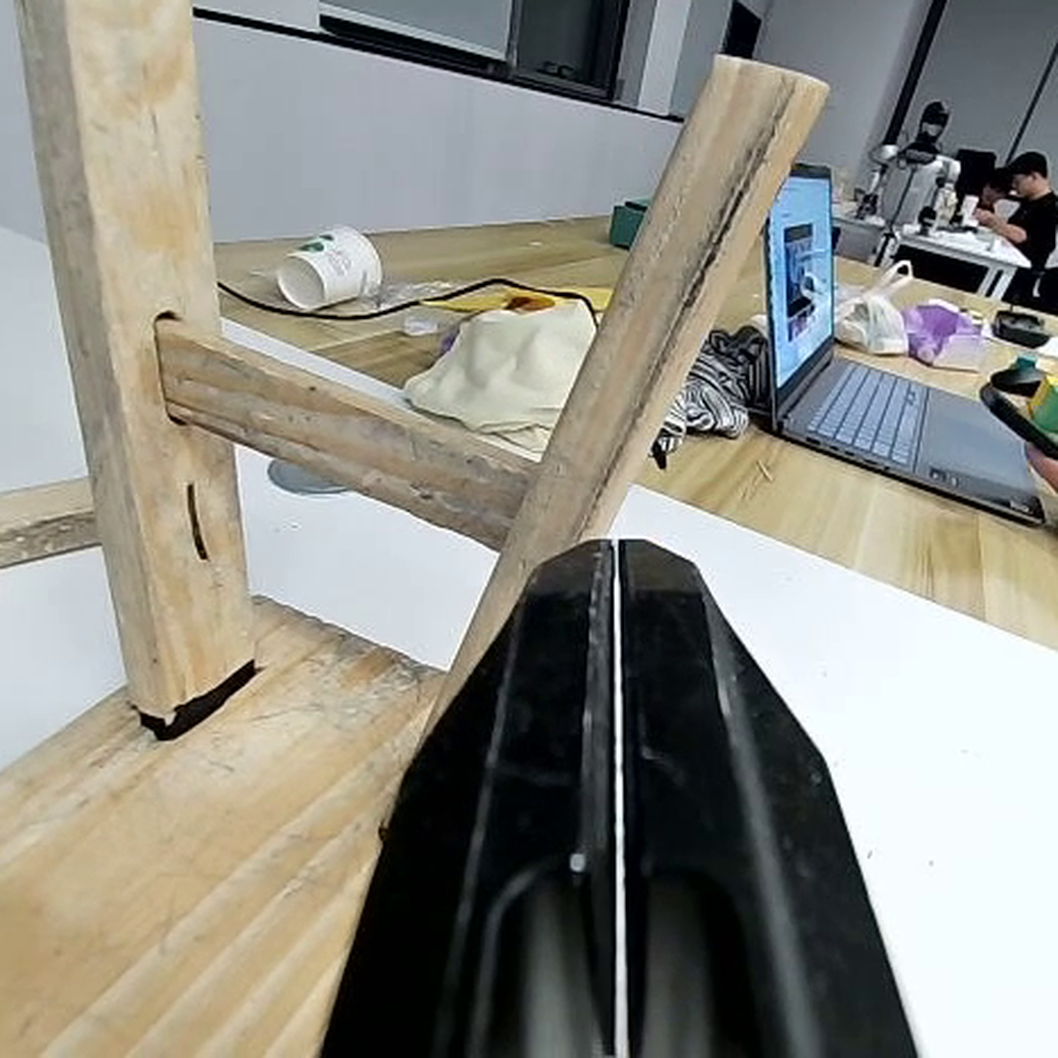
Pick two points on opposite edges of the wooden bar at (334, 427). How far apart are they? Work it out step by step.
Physical size ≈ 2.3 cm
Edge pixels: (317, 471), (350, 390)
Size in pixels = √((350 − 317)² + (471 − 390)²) = 87 px
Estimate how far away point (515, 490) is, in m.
0.157
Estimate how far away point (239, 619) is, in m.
0.223
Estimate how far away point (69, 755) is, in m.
0.208
